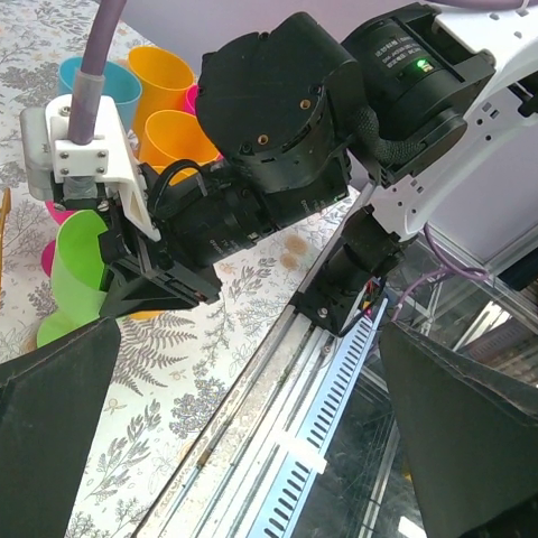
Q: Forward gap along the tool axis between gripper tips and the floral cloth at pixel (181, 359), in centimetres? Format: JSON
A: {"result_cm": 16.3}
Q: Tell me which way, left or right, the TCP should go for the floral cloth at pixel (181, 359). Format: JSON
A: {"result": "left"}
